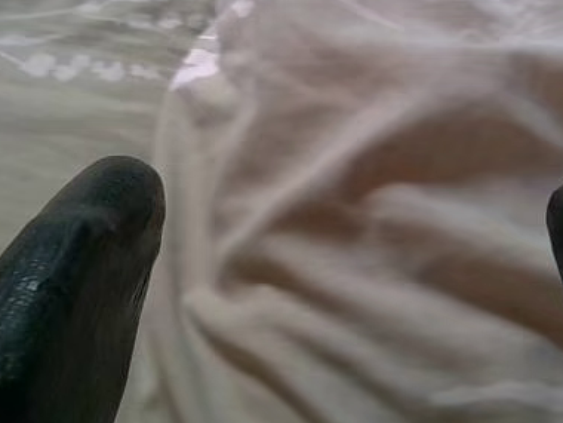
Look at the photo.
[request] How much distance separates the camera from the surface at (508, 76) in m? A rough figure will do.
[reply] 0.18
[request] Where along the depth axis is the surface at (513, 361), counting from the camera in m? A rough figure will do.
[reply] 0.16
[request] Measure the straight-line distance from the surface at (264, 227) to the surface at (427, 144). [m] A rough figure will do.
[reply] 0.05
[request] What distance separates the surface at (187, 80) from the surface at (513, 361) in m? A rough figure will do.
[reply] 0.16
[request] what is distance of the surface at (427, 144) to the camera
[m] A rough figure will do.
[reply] 0.18
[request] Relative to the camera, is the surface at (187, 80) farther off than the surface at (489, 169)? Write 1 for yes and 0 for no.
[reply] 1
